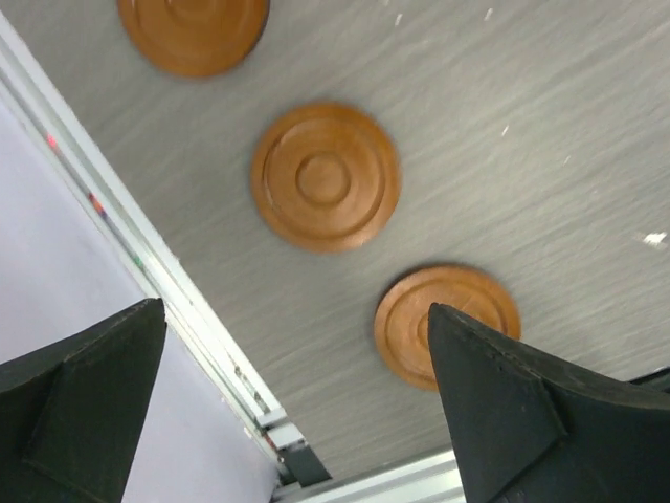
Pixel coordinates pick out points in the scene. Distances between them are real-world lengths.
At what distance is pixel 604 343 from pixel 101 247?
1.414ft

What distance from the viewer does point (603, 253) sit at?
0.33m

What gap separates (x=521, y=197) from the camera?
1.070 ft

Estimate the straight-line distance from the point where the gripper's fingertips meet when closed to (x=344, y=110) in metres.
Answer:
0.21

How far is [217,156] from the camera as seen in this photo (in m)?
0.34

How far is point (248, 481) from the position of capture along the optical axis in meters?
0.45

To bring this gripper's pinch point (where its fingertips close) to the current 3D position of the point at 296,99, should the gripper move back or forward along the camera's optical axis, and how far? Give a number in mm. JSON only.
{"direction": "forward", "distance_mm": 174}

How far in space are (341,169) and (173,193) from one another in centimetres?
14.0

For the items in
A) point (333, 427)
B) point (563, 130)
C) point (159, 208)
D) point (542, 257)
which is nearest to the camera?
point (563, 130)

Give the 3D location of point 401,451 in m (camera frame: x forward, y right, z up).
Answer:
(0.412, 0.059, -0.180)

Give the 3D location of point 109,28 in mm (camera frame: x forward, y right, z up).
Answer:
(323, -168, 165)

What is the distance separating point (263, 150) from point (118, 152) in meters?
0.12

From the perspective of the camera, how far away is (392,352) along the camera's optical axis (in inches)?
14.53

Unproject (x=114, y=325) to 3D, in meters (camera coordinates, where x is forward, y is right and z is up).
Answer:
(0.110, -0.056, -0.019)

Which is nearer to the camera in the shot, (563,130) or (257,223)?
(563,130)

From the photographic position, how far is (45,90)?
1.138 ft

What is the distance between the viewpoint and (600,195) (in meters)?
0.32

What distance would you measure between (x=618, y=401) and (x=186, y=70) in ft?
1.07

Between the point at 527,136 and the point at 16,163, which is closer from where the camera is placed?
the point at 527,136

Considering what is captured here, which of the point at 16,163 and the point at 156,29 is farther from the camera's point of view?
the point at 16,163

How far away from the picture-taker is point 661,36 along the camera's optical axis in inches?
11.24

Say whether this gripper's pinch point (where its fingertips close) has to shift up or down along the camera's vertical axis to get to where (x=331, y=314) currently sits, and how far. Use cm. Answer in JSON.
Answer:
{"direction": "down", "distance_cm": 3.4}

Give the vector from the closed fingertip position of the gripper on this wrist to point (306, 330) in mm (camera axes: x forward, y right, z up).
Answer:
(235, -12, -48)

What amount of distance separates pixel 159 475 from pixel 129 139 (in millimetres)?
272

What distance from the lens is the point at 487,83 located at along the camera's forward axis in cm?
30.5

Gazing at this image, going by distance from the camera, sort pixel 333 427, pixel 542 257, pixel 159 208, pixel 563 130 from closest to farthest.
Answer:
pixel 563 130 → pixel 542 257 → pixel 159 208 → pixel 333 427

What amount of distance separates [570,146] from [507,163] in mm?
40
